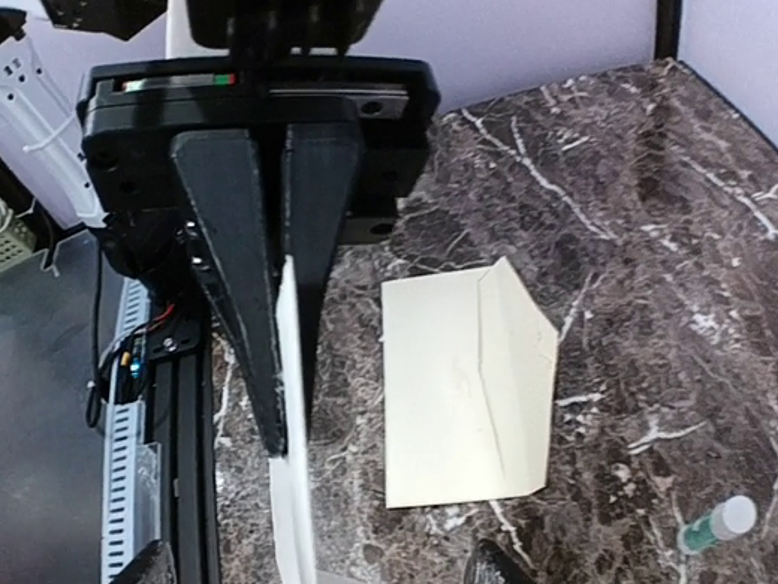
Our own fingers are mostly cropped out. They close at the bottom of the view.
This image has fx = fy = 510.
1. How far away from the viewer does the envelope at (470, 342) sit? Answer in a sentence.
Judging by eye, the envelope at (470, 342) is 432 millimetres from the camera.
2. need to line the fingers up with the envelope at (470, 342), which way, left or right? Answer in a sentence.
Aligning the TCP with the envelope at (470, 342) requires a shift to the right.
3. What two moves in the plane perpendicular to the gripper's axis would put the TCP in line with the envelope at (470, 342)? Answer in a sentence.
The alignment correction needed for the envelope at (470, 342) in the tool frame is 131 millimetres right and 126 millimetres down.
